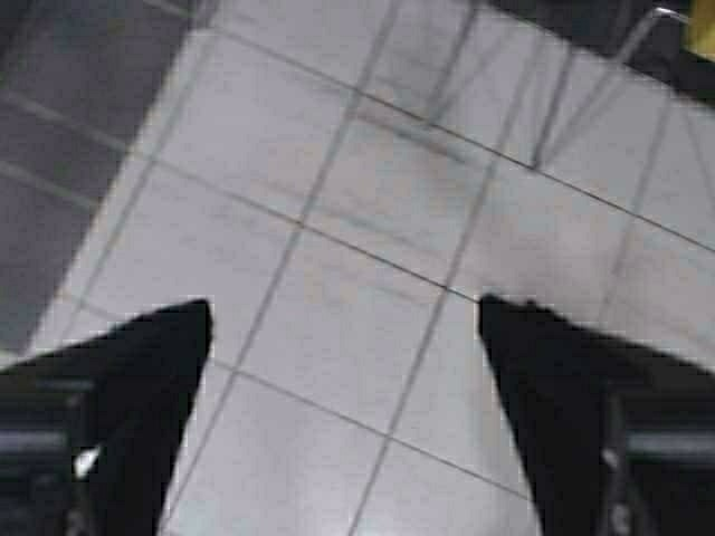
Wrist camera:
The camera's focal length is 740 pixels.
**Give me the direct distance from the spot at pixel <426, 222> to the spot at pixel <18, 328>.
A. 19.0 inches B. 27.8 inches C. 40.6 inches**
B

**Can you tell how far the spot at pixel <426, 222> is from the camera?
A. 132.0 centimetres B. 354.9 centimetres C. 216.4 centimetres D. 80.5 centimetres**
A

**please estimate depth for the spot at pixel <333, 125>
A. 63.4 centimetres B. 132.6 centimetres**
B

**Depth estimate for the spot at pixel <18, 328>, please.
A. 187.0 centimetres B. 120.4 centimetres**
B

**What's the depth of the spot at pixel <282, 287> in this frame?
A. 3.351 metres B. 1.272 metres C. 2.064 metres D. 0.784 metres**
B

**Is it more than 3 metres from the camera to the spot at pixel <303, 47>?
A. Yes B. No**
B

